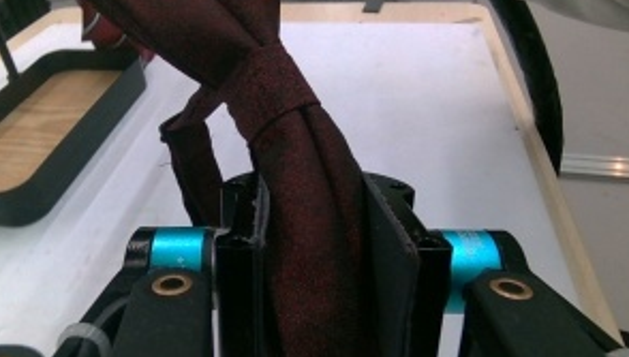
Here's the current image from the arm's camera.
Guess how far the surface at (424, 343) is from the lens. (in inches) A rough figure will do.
3 in
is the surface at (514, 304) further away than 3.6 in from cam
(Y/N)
N
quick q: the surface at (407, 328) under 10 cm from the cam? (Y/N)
Y
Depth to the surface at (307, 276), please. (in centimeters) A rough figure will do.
9 cm
